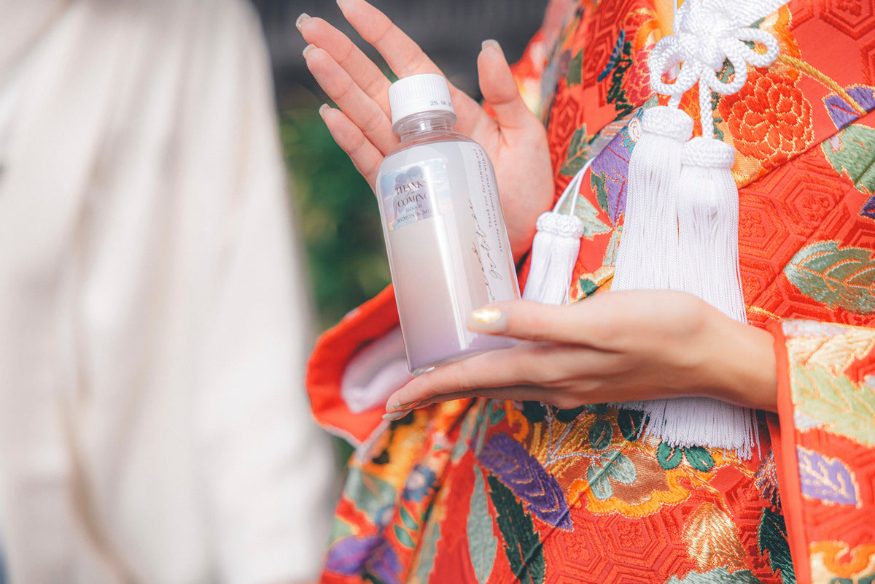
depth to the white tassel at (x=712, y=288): 27.8 centimetres.
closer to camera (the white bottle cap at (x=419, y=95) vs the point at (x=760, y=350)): The point at (x=760, y=350).
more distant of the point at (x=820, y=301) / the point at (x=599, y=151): The point at (x=599, y=151).
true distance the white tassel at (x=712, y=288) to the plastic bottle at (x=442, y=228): 12.7 centimetres.
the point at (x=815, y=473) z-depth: 24.7 centimetres.
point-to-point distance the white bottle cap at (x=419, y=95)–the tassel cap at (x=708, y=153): 14.1 centimetres.
